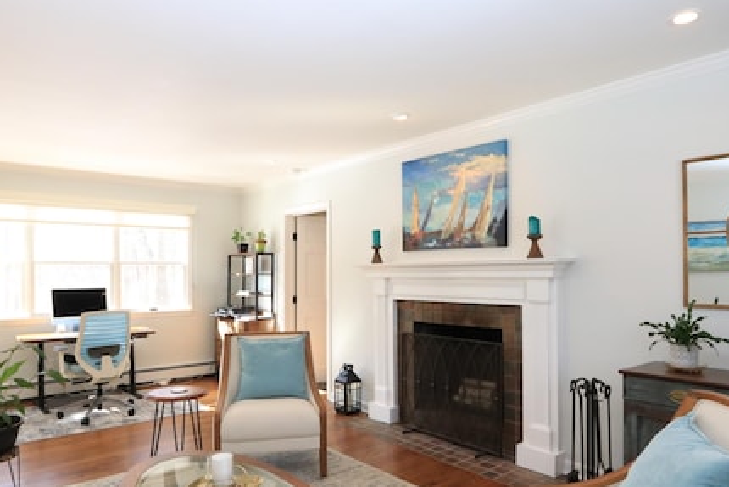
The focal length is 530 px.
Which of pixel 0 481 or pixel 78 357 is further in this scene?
pixel 78 357

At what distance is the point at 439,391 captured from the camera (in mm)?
4259

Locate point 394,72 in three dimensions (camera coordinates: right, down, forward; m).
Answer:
(0.17, -0.97, 3.09)

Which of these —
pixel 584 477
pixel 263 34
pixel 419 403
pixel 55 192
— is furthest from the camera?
pixel 55 192

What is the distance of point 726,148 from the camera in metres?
2.84

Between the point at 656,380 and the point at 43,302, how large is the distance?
5.84 metres

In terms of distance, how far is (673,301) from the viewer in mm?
2988

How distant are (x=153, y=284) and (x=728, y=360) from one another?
590cm

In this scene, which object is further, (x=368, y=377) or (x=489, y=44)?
(x=368, y=377)

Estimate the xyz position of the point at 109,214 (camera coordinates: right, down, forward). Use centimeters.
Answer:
(-298, -33, 626)

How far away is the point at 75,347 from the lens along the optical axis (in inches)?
205

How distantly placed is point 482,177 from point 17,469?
12.6 ft

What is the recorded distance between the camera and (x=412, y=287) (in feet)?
14.8

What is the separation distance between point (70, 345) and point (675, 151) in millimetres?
5453

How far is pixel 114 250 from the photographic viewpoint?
6277mm

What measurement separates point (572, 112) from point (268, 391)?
2736mm

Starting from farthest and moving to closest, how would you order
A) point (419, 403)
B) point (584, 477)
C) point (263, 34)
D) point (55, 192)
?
point (55, 192)
point (419, 403)
point (584, 477)
point (263, 34)

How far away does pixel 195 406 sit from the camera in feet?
16.9

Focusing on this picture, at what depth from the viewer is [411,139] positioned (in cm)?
458

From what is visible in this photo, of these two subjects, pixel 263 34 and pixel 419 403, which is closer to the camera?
pixel 263 34

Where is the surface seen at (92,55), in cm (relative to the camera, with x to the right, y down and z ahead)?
(-142, -98, 284)

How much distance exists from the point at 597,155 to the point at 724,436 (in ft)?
6.83

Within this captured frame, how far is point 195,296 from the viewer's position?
6.86 m
